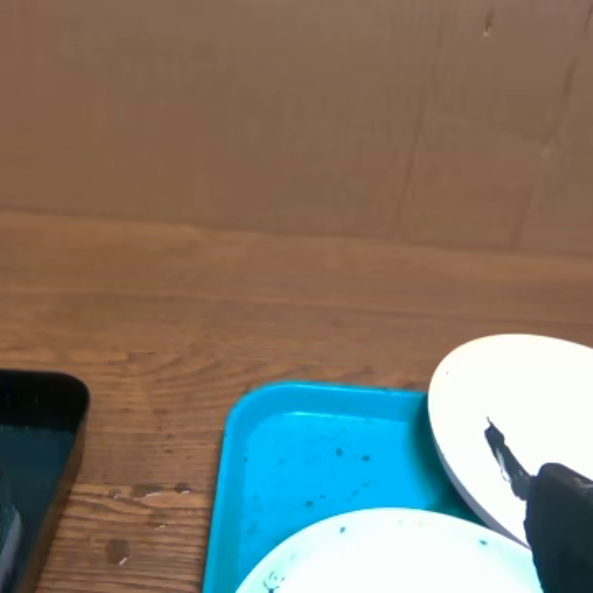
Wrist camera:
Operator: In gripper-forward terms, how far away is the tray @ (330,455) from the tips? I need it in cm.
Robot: about 17.7cm
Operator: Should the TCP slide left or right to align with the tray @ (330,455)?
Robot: right
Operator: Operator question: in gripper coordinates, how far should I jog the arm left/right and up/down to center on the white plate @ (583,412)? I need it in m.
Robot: 0.211m to the right, then 0.153m down
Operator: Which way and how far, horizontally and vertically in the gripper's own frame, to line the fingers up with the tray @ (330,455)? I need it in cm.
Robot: 3.7cm to the right, then 15.5cm down
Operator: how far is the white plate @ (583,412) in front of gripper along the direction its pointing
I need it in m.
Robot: about 0.216m
